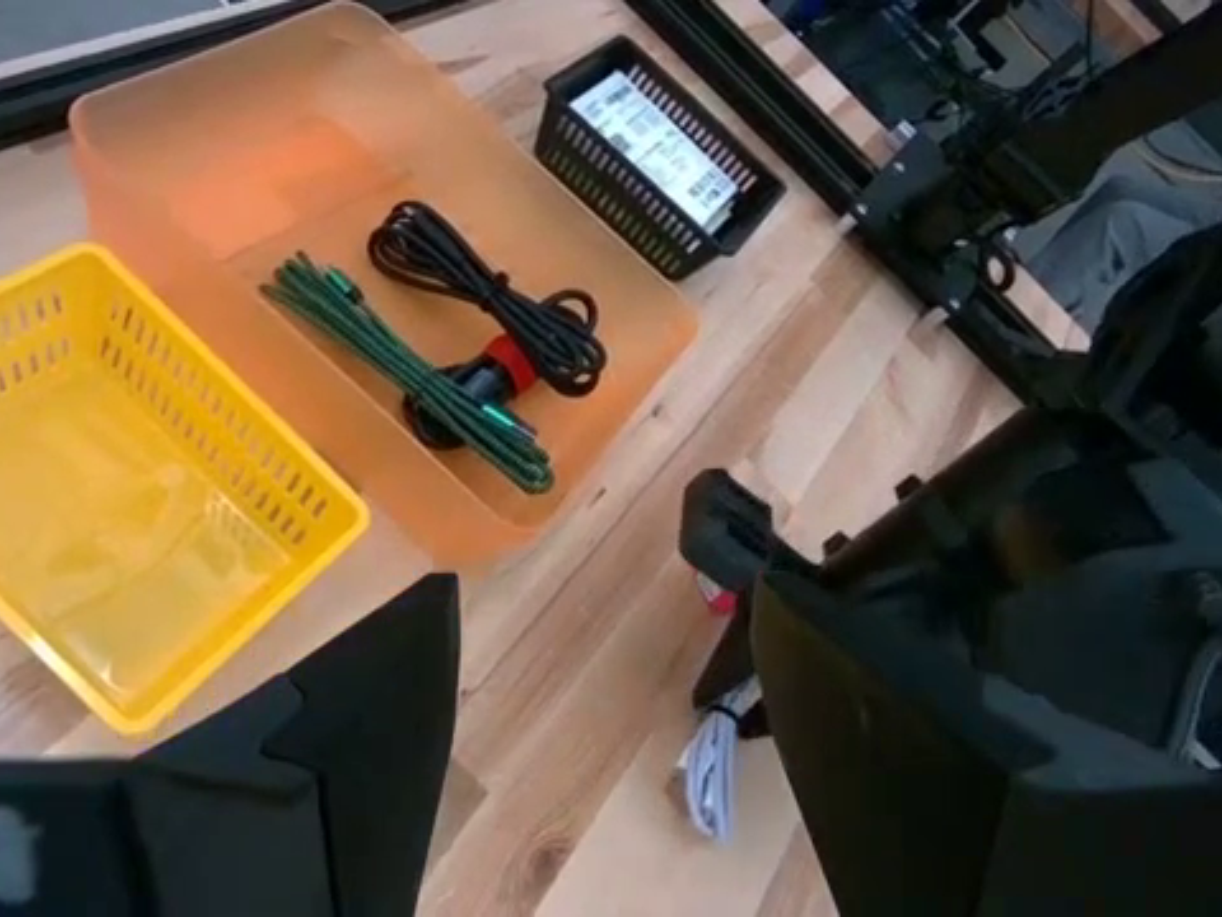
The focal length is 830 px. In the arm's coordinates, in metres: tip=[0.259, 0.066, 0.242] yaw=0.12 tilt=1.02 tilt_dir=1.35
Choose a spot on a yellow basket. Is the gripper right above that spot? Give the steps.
Yellow basket: pixel (39, 421)
Spot straight below the gripper: (243, 858)
Gap right in the image ≈ -0.110 m
Gap up in the image ≈ 0.147 m
Image right, in the arm's axes = (cos(yaw), sin(yaw)) = (cos(0.12), sin(0.12)) = (0.993, 0.120)
Image up, in the arm's axes = (-sin(yaw), cos(yaw)) = (-0.120, 0.993)
Move = gap right * image right + gap up * image up = -0.110 * (0.993, 0.120) + 0.147 * (-0.120, 0.993) = (-0.127, 0.133) m
New position = tip + move = (0.259, 0.066) + (-0.127, 0.133) = (0.132, 0.199) m
Length of the move = sqrt((-0.127)^2 + 0.133^2) = 0.184 m
Lined up (within 0.02 m)? 0.184 >= 0.02, so no
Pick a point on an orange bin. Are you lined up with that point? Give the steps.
Orange bin: pixel (255, 151)
Spot straight below the gripper: (243, 858)
Gap right in the image ≈ -0.064 m
Gap up in the image ≈ 0.332 m
Image right, in the arm's axes = (cos(yaw), sin(yaw)) = (cos(0.12), sin(0.12)) = (0.993, 0.120)
Image up, in the arm's axes = (-sin(yaw), cos(yaw)) = (-0.120, 0.993)
Move = gap right * image right + gap up * image up = -0.064 * (0.993, 0.120) + 0.332 * (-0.120, 0.993) = (-0.103, 0.322) m
New position = tip + move = (0.259, 0.066) + (-0.103, 0.322) = (0.156, 0.388) m
Length of the move = sqrt((-0.103)^2 + 0.322^2) = 0.338 m
Lined up (within 0.02 m)? 0.338 >= 0.02, so no
